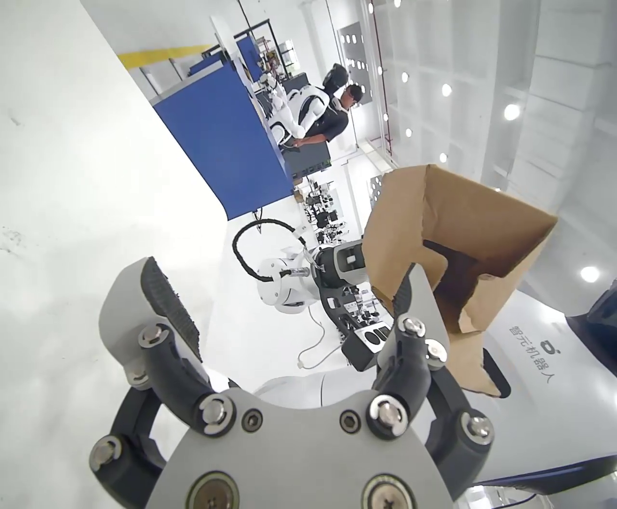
Q: The surface at (101, 64) and the open brown carton @ (463, 226): which of them is farther from the lens?
(A) the open brown carton @ (463, 226)
(B) the surface at (101, 64)
A: B
Q: Looking at this photo, what's the depth of the surface at (488, 278)?
(A) 12.5 centimetres
(B) 6.3 centimetres
A: A
Q: please estimate depth for the surface at (368, 192)
(A) 244.8 centimetres
(B) 629.0 centimetres
(C) 392.4 centimetres
A: B
Q: Work out how far the surface at (497, 370) is from the camera's viewpoint.
(A) 29.3 centimetres
(B) 18.2 centimetres
A: A
